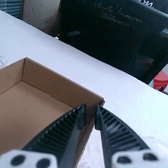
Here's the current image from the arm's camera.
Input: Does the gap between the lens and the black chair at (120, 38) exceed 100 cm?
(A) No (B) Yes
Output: (A)
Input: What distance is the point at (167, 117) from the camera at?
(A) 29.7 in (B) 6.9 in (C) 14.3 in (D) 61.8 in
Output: (C)
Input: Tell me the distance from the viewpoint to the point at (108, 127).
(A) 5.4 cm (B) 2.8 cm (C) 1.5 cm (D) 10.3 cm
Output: (D)
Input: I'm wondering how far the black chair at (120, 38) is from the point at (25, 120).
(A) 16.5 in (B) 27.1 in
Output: (A)
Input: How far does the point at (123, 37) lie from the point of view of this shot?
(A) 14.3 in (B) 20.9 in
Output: (B)
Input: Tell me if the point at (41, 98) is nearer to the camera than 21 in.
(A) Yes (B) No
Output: (A)
